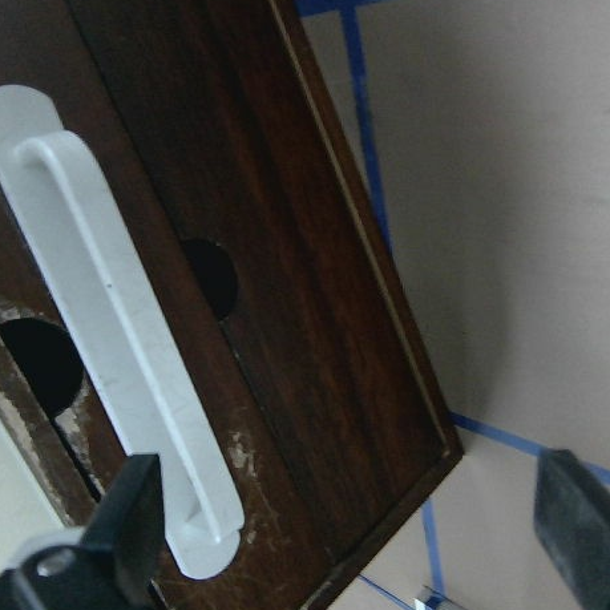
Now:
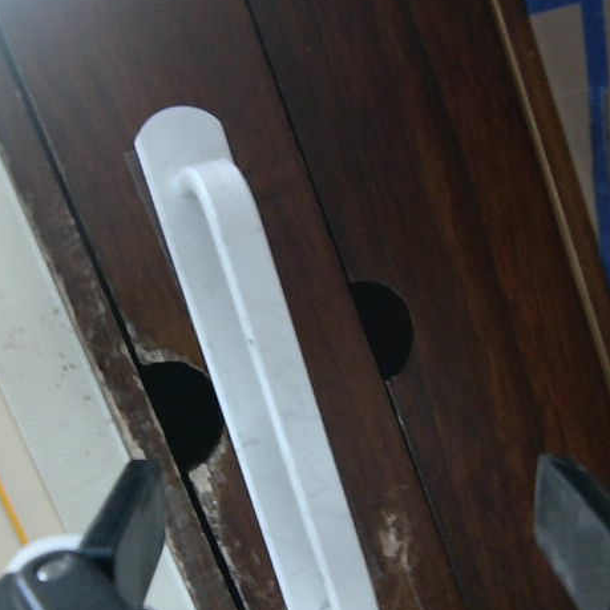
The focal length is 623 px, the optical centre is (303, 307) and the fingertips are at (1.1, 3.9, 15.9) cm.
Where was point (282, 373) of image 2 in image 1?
[139, 310]
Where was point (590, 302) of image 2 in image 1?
[370, 246]
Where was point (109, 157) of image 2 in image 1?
out of view
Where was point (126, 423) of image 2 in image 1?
out of view
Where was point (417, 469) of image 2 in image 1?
[253, 392]
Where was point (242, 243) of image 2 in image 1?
[94, 203]
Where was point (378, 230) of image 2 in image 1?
[199, 194]
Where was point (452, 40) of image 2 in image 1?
[242, 35]
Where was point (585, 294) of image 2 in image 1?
[365, 240]
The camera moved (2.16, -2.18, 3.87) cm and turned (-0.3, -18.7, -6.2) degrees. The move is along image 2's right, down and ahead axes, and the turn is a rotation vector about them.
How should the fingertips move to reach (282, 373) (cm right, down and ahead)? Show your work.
Same point in image 1: (139, 310)
Lens distortion: small
Corrected for the turn = (139, 310) rotated by (0.3, 18.7, 6.2) degrees = (346, 300)
Shift in y = 300 − 373 = -73 px
Pixels from centre = 300 − 307 = -7 px
Depth = (focal length × move down − pixels from centre × move ahead) / shift = (623 × (-2.18) − (-7) × 3.87) / (-73) = (-1358.14 − (-27.09)) / (-73) = -1331.05 / (-73) = 18.2 cm
Right of the camera = (x − centre x) × depth / focal length = (282 − 303) × 18.2 / 623 = -0.6 cm
Down from the camera = (y − centre y) × depth / focal length = (373 − 307) × 18.2 / 623 = 1.9 cm
Offset = (right, down, depth) − fingertips = (-0.6, 1.9, 18.2) − (1.1, 3.9, 15.9) = (-1.7, -2.0, 2.3) cm
Would the fingertips close on that exact spot? no
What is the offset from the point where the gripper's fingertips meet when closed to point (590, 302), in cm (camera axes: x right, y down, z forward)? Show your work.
Same point in image 1: (370, 246)
Lens distortion: small
Corrected for the turn = (370, 246) rotated by (0.3, 18.7, 6.2) degrees = (598, 257)
Shift in y = 257 − 302 = -45 px
Pixels from centre = 257 − 307 = -50 px
Depth = (focal length × move down − pixels from centre × move ahead) / shift = (623 × (-2.18) − (-50) × 3.87) / (-45) = (-1358.14 − (-193.5)) / (-45) = -1164.64 / (-45) = 25.9 cm
Right of the camera = (x − centre x) × depth / focal length = (590 − 303) × 25.9 / 623 = 11.9 cm
Down from the camera = (y − centre y) × depth / focal length = (302 − 307) × 25.9 / 623 = -0.2 cm
Offset = (right, down, depth) − fingertips = (11.9, -0.2, 25.9) − (1.1, 3.9, 15.9) = (10.8, -4.1, 10.0) cm
Would the fingertips close on that exact spot? no
